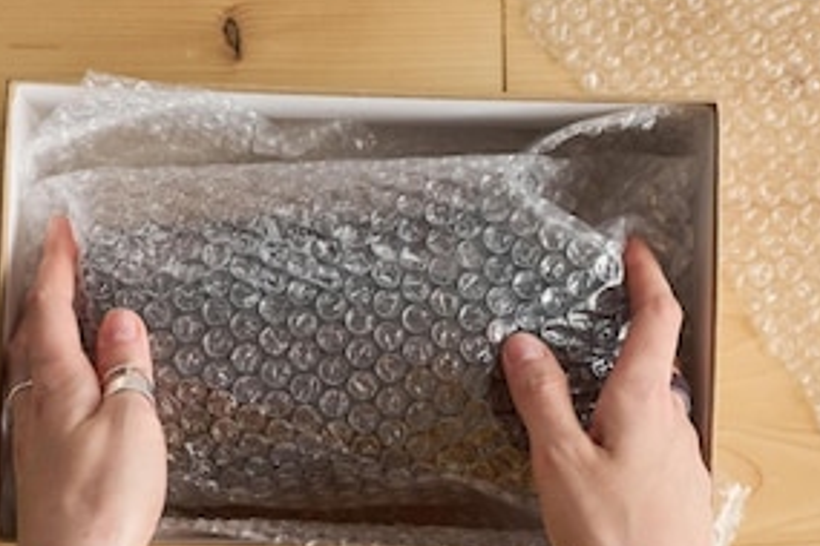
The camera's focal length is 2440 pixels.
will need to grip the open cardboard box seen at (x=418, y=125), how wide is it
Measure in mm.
295 mm
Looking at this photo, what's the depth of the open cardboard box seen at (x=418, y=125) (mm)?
1030 mm
